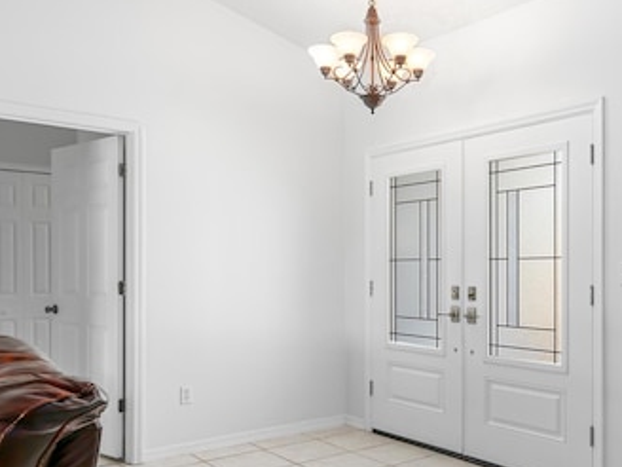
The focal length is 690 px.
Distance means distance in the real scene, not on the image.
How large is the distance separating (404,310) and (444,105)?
1.44 m

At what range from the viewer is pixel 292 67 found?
5.21m

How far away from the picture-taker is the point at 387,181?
5.00 metres

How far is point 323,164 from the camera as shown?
534cm

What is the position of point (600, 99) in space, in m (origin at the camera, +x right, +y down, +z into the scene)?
(1.52, -0.71, 3.49)

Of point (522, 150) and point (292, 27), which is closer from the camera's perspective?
point (522, 150)

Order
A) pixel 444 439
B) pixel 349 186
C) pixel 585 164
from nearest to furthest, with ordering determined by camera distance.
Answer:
pixel 585 164
pixel 444 439
pixel 349 186

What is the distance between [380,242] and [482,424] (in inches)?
61.1

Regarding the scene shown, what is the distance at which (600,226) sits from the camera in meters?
3.46

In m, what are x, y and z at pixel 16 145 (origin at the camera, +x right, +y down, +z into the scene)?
(-2.39, -0.71, 6.13)

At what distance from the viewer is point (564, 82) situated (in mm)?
3720

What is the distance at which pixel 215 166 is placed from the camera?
4.85 m

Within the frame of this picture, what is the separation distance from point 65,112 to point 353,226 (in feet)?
6.92

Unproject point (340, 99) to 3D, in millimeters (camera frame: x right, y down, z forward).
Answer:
(246, -1037, 5455)

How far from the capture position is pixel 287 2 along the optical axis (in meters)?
4.67

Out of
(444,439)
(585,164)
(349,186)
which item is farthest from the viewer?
(349,186)

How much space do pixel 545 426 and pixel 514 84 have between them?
201 centimetres

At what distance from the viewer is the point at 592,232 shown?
351 cm

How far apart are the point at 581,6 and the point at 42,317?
479 centimetres

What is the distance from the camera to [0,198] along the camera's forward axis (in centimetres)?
607

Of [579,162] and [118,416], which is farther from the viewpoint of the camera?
[118,416]

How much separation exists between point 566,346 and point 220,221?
245 cm
